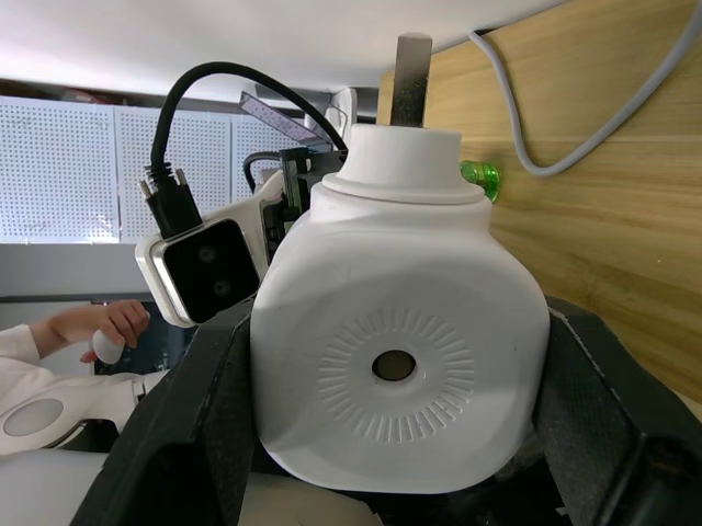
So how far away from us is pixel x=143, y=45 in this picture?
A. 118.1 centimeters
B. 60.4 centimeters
B
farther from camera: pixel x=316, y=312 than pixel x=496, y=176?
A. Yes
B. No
B
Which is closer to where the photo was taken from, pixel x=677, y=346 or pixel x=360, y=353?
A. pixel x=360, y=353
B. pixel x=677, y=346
A
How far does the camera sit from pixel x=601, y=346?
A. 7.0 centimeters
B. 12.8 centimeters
A
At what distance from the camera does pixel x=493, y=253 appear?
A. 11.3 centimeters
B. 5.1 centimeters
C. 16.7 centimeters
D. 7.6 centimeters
D
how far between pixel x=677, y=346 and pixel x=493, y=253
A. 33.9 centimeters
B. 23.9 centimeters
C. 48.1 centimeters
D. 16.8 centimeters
B
